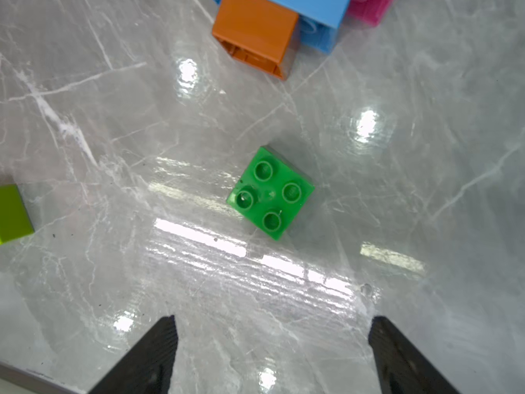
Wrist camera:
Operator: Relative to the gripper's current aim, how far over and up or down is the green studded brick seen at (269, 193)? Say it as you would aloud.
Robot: left by zero inches / up by one inch
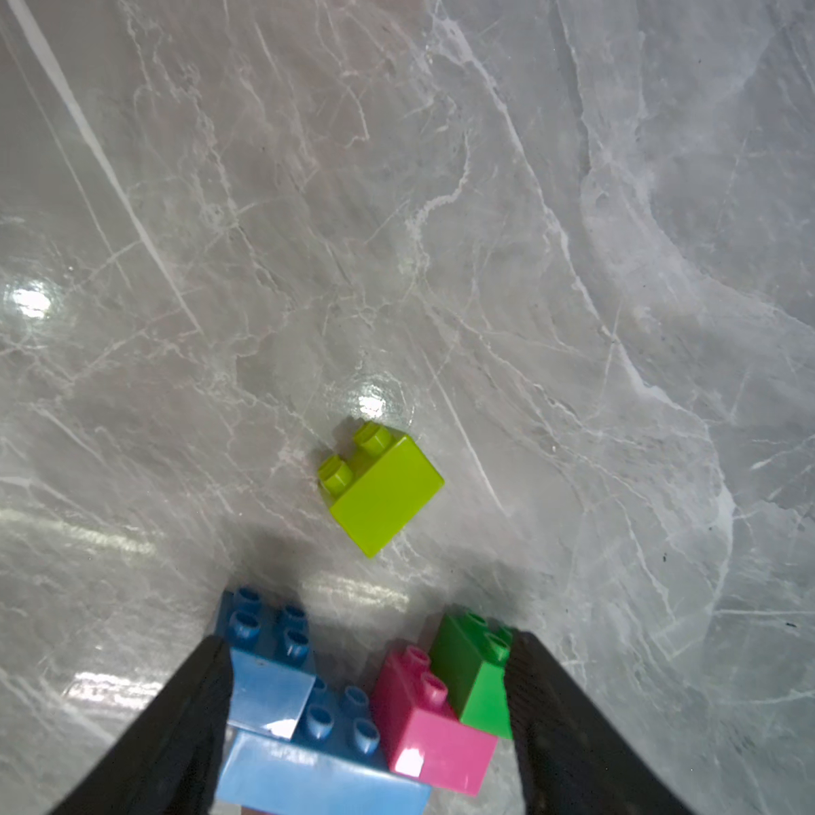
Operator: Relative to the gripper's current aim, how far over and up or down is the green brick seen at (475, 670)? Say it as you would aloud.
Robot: right by one inch / down by two inches
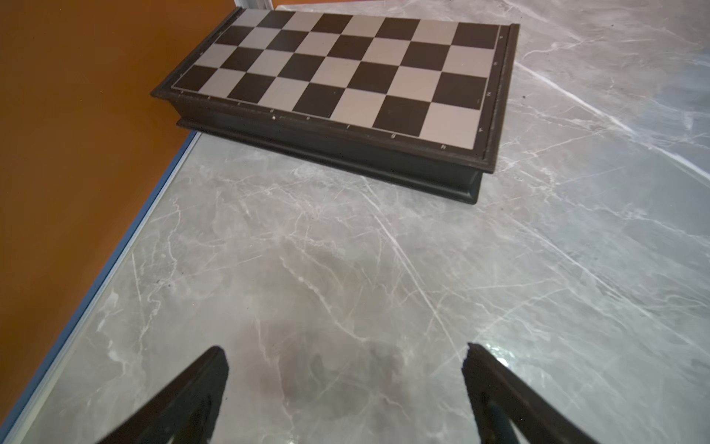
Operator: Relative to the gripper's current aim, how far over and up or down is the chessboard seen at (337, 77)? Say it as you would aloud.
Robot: left by zero inches / up by four inches
